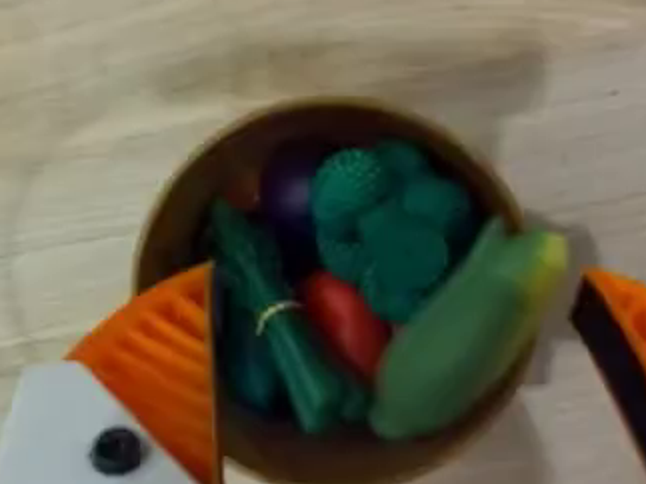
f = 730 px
I want to know how far the spot at pixel (271,423) is from the camera.
[A] 55.6 cm [B] 15.8 cm [C] 29.6 cm [D] 8.4 cm
Answer: C
the spot at pixel (349,443) vs the spot at pixel (445,125), which is further away
[A] the spot at pixel (445,125) [B] the spot at pixel (349,443)
Answer: A
Less than 60 cm from the camera: is that where the spot at pixel (367,395) is?
[A] Yes [B] No
Answer: A
quick check: the spot at pixel (227,239) or the spot at pixel (621,137) closer to cam?
[A] the spot at pixel (621,137) [B] the spot at pixel (227,239)
Answer: B
how far away is the spot at pixel (123,83) from the camera in this shot
[A] 35.0 cm [B] 23.6 cm
Answer: A
